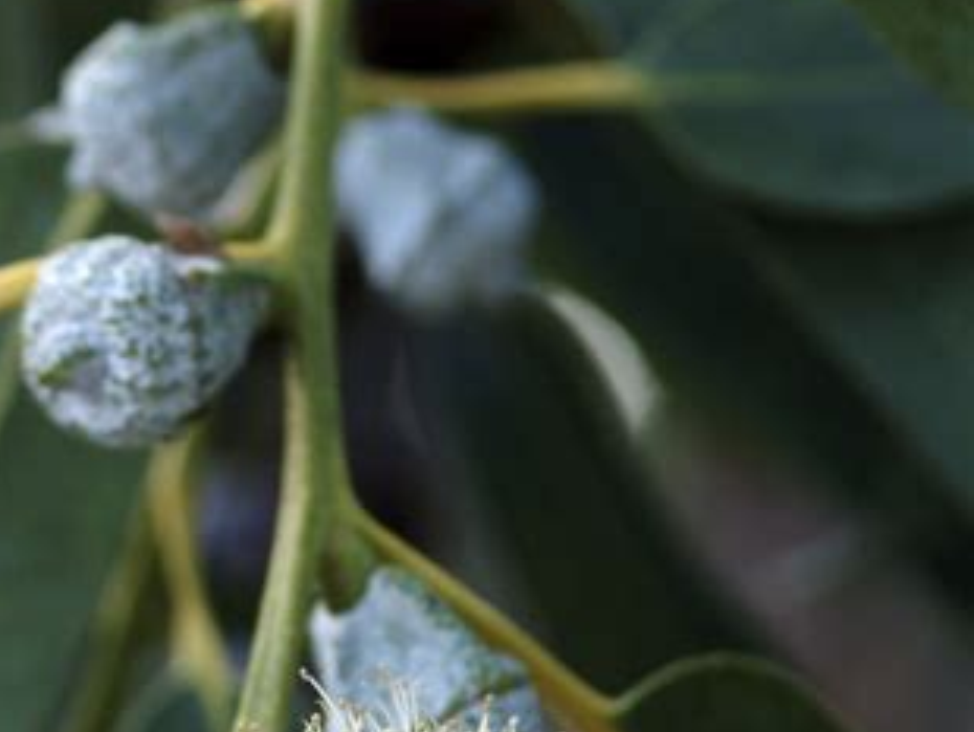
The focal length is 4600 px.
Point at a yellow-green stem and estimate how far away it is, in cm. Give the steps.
Location: (507, 89)
Opposite edges: (347, 92), (658, 86)
Span in pixels = √((658 - 347)² + (92 - 86)²) = 311 px
Real span ≈ 2.7 cm
Depth = focal length · real span / span in pixels = 4600 · 2.7 / 311 = 39.9 cm
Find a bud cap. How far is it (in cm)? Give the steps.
Location: (133, 337)
Opposite edges: (23, 369), (268, 300)
Span in pixels = √((268 - 23)² + (369 - 300)²) = 255 px
Real span ≈ 1.8 cm
Depth = focal length · real span / span in pixels = 4600 · 1.8 / 255 = 32.5 cm
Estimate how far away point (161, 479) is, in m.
0.396
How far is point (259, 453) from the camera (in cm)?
48.3
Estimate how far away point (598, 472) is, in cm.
45.5
